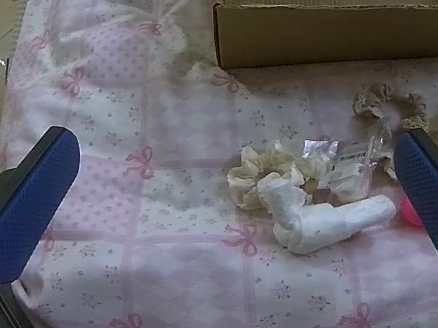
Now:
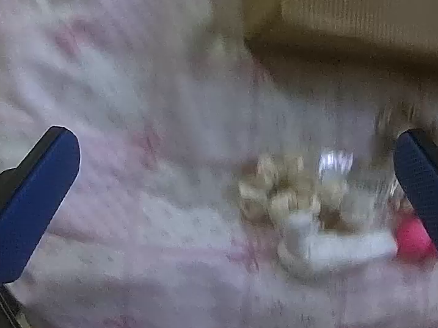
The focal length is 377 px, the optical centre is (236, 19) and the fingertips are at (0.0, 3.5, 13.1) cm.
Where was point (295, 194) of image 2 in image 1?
[278, 173]
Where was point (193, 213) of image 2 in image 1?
[190, 211]
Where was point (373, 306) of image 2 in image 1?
[392, 279]
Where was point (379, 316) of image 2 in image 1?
[402, 290]
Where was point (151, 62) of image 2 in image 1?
[139, 88]
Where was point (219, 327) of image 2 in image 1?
[224, 316]
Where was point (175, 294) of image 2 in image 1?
[174, 282]
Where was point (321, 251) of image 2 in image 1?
[311, 218]
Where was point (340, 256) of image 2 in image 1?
[332, 220]
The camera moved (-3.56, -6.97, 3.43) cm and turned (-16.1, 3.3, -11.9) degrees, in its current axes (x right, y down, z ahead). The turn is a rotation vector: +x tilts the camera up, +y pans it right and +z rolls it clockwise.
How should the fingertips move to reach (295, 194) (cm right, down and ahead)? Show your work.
In image 1: (278, 173)
Lens distortion: noticeable, but triangulation still works here
Corrected for the turn = (278, 173) rotated by (16.1, -3.3, 11.9) degrees = (234, 63)
Shift in y = 63 - 194 = -131 px
Pixels from centre = 63 - 19 = 44 px
Depth = (focal length * move down - pixels from centre * move ahead) / shift = (377 * (-6.97) - 44 * 3.43) / (-131) = (-2627.69 - 150.92) / (-131) = -2778.61 / (-131) = 21.2 cm
Right of the camera ~ 3.6 cm
Down from the camera ~ 10.8 cm
From the fingertips = (right, down, depth) - fingertips = (3.6, 10.8, 21.2) - (0.0, 3.5, 13.1) = (3.6, 7.3, 8.1) cm
Would the fingertips close on that exact spot? no
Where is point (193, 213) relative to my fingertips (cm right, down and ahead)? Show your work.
In image 1: (190, 211)
Lens distortion: noticeable, but triangulation still works here
Corrected for the turn = (190, 211) rotated by (16.1, -3.3, 11.9) degrees = (148, 79)
Shift in y = 79 - 213 = -134 px
Pixels from centre = 79 - 19 = 60 px
Depth = (focal length * move down - pixels from centre * move ahead) / shift = (377 * (-6.97) - 60 * 3.43) / (-134) = (-2627.69 - 205.8) / (-134) = -2833.49 / (-134) = 21.1 cm
Right of the camera ~ -2.7 cm
Down from the camera ~ 12.1 cm
From the fingertips = (right, down, depth) - fingertips = (-2.7, 12.1, 21.1) - (0.0, 3.5, 13.1) = (-2.7, 8.6, 8.0) cm
Would the fingertips close on that exact spot? no
